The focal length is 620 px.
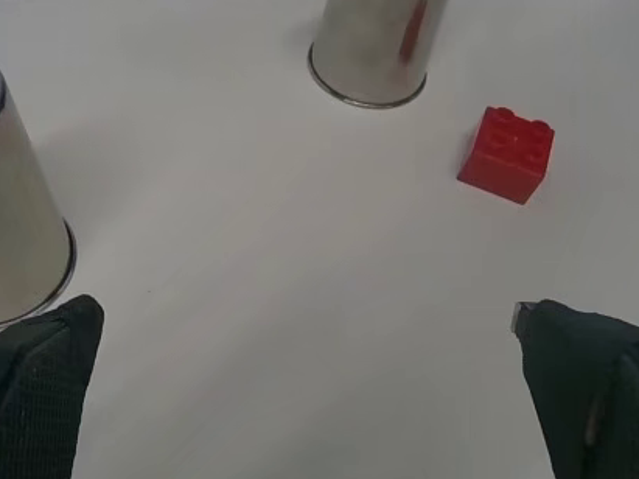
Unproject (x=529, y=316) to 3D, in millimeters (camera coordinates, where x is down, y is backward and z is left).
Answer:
(12, -97, -32)

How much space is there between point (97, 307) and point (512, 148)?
214mm

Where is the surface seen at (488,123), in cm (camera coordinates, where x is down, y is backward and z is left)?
(-5.0, -27.6, -7.2)

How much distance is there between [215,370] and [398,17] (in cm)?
16.7

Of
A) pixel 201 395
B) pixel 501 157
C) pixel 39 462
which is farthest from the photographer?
pixel 501 157

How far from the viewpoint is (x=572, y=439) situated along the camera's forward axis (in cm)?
8.4

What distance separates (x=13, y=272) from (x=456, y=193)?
0.185 meters

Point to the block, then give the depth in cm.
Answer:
[506, 151], 27.0 cm

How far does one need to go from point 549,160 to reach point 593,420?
0.238 metres

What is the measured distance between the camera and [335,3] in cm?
28.3

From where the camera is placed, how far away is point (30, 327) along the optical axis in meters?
0.082

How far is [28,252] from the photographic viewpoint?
205mm

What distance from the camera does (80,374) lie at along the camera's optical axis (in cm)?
8.7

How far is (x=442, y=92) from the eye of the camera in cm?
31.5

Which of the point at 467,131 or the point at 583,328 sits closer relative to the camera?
the point at 583,328

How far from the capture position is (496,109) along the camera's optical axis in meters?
0.278

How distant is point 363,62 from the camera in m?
0.287

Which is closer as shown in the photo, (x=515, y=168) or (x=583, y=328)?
(x=583, y=328)
